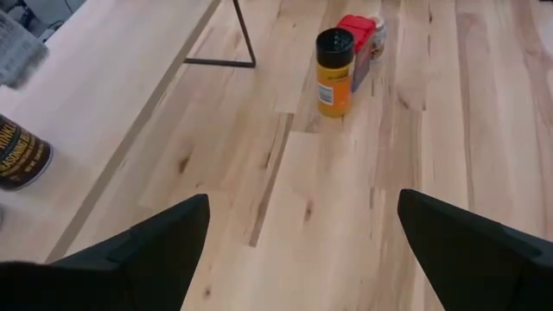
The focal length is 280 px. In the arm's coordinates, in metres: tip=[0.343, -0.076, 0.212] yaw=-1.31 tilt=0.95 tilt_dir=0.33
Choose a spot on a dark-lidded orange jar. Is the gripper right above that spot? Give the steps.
Dark-lidded orange jar: at (333, 71)
Spot straight below the gripper: (310, 293)
Error right in the image ≈ 0.044 m
Error up in the image ≈ 0.222 m
Image right, in the arm's axes = (cos(yaw), sin(yaw)) = (cos(-1.31), sin(-1.31)) = (0.258, -0.966)
Image up, in the arm's axes = (-sin(yaw), cos(yaw)) = (0.966, 0.258)
Move = error right × image right + error up × image up = 0.044 × (0.258, -0.966) + 0.222 × (0.966, 0.258) = (0.226, 0.015) m
New position = tip + move = (0.343, -0.076) + (0.226, 0.015) = (0.569, -0.061) m
Distance to move = √(0.226² + 0.015²) = 0.226 m
Lined up (within 0.02 m)? 0.226 ≥ 0.02, so no
